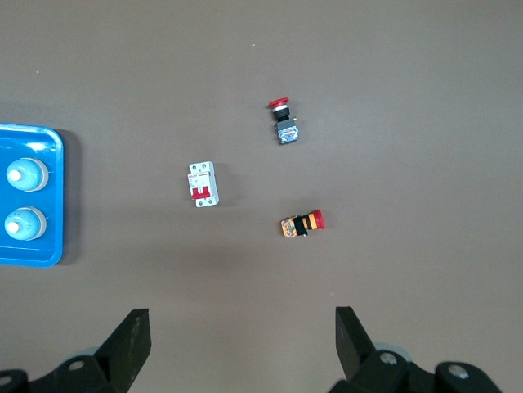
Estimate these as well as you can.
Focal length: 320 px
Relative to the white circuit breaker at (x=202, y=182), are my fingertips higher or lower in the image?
lower
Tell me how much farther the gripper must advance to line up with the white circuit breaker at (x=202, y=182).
0.382 m
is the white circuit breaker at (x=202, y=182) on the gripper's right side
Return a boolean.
false
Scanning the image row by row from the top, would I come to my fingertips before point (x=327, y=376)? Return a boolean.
true
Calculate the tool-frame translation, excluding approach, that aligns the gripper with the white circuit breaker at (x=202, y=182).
left 0.089 m, then up 0.042 m
